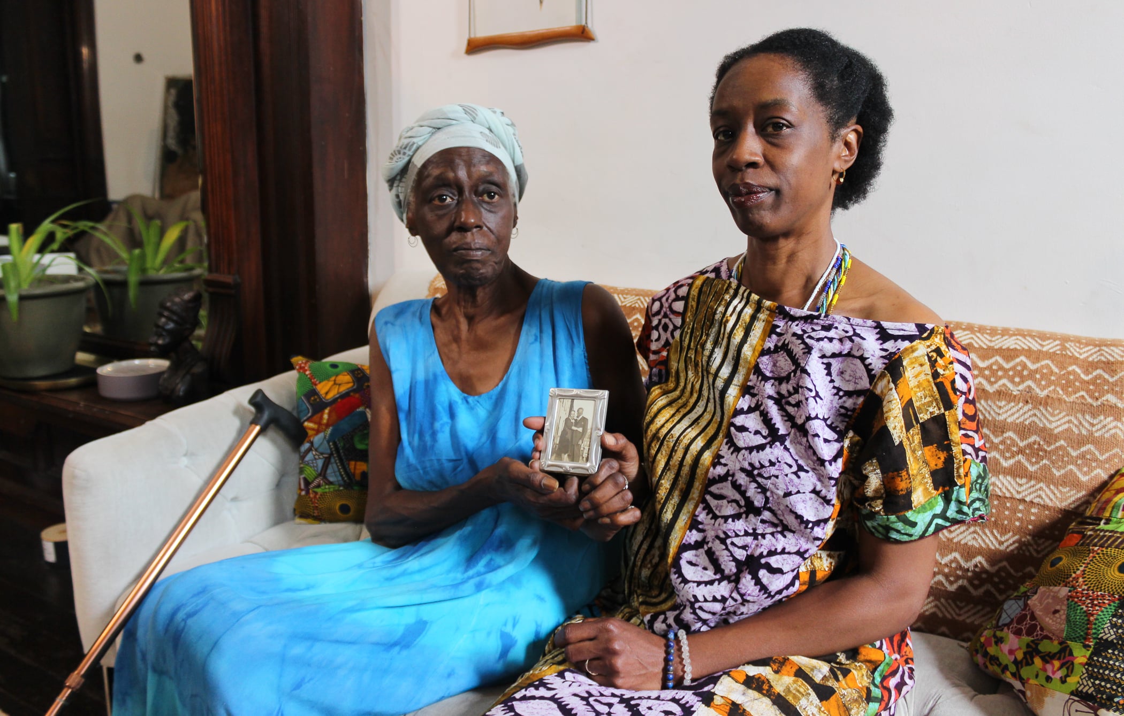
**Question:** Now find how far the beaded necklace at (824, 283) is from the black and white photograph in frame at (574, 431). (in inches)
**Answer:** 13.9 inches.

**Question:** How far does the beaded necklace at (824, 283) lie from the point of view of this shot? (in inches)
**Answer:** 44.6 inches.

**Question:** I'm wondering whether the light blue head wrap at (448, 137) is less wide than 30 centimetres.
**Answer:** Yes.

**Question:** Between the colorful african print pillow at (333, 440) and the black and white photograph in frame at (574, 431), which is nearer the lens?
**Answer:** The black and white photograph in frame.

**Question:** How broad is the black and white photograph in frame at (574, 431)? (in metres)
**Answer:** 0.068 metres.

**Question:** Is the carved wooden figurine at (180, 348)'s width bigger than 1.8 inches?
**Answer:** Yes.

